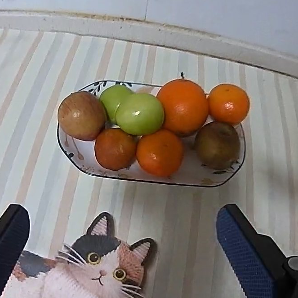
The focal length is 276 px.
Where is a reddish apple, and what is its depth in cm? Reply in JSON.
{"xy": [82, 115], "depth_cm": 34.0}
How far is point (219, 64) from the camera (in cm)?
49.3
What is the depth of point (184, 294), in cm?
30.2
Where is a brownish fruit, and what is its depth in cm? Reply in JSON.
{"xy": [218, 144], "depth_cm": 34.2}
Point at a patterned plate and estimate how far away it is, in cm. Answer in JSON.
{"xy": [224, 175], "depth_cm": 36.1}
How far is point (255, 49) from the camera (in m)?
0.47
